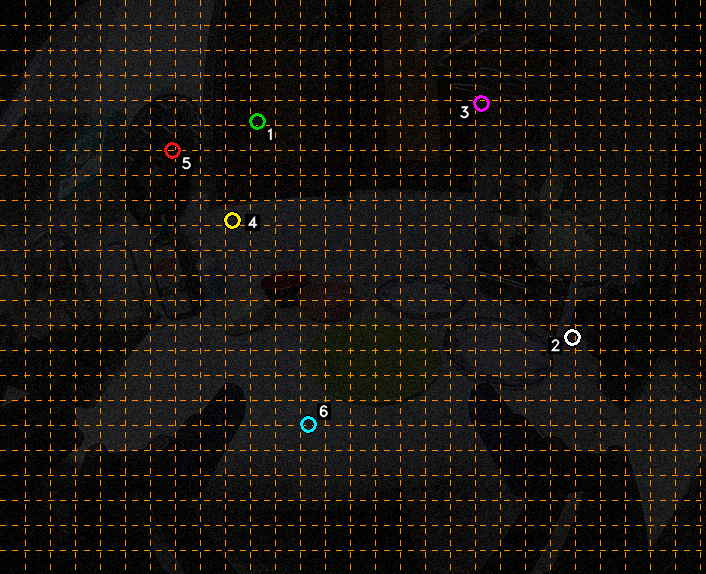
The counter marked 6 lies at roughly 33.1 centimetres from the camera.
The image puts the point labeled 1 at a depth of 57.5 centimetres.
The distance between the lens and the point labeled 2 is 43.2 centimetres.
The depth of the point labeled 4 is 62.7 centimetres.
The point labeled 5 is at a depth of 45.6 centimetres.
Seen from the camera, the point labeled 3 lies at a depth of 56.8 centimetres.
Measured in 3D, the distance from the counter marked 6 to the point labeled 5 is 65.1 centimetres.
